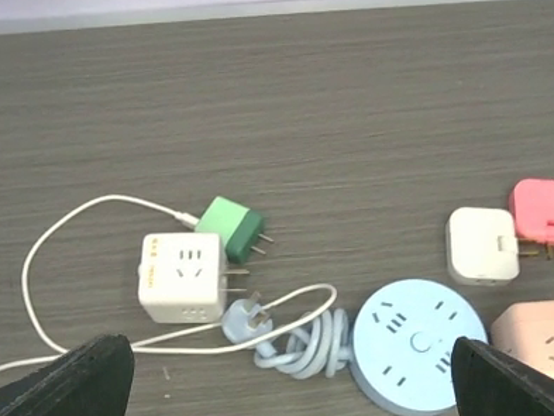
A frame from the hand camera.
Q: From the camera's perspective, is 'to the right of the pink adapter near (551, 210)' a wrong description of where the round blue socket is?
A: yes
Q: To reach the pink adapter near (551, 210) starting at the round blue socket, which would be the wrong way to move in the image, left or right?
A: left
